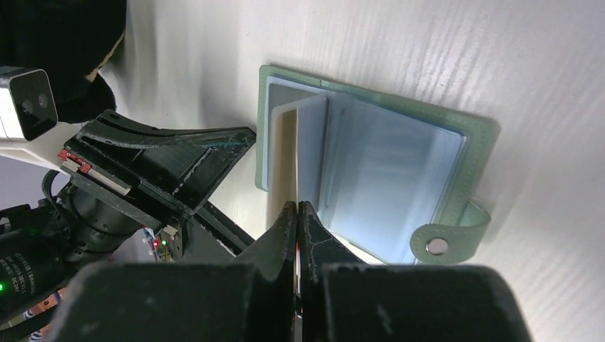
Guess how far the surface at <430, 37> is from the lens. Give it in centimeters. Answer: 15.0 cm
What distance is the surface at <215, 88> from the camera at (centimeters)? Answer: 28.3 cm
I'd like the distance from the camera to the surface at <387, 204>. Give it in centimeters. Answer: 18.8 cm
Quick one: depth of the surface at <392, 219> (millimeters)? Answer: 189 mm
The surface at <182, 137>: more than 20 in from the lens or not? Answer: nope
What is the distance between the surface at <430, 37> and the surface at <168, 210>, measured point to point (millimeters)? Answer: 213 mm
